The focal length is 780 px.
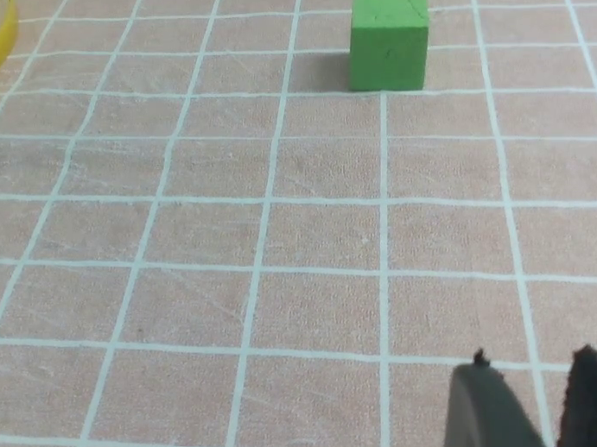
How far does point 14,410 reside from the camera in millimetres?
261

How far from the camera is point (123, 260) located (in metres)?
0.310

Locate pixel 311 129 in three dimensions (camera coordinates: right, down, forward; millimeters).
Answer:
(6, -43, 364)

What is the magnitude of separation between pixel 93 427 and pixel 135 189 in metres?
0.120

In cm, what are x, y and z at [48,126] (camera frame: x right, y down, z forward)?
(-12.0, -4.7, 36.9)

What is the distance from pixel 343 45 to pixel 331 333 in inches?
7.52

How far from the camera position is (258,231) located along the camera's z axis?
0.318m

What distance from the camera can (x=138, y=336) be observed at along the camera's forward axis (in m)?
0.281

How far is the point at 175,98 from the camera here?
0.386 m

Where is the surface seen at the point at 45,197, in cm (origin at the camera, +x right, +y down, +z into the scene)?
(-11.3, -1.2, 34.0)

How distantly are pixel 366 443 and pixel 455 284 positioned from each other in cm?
7.4

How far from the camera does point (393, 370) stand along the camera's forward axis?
0.265 metres

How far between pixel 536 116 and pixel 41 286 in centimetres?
22.6

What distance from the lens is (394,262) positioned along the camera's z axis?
30.2 cm

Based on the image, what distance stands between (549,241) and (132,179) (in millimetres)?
174

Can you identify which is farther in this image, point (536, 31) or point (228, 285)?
point (536, 31)

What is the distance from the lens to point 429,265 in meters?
0.300

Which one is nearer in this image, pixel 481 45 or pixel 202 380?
pixel 202 380

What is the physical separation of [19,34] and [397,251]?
0.270m

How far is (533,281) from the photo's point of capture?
0.292 metres
